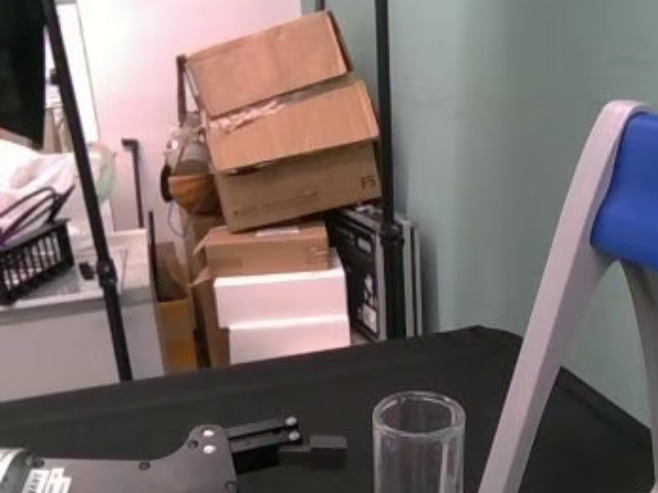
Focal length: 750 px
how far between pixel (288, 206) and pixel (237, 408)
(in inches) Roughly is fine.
~48 inches
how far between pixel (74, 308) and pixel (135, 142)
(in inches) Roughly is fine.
~59 inches
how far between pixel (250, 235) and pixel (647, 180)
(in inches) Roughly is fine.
~61 inches
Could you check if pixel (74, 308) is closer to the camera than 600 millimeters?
no
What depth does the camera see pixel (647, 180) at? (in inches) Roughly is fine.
~14 inches
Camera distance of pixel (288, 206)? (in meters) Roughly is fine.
~1.86 meters
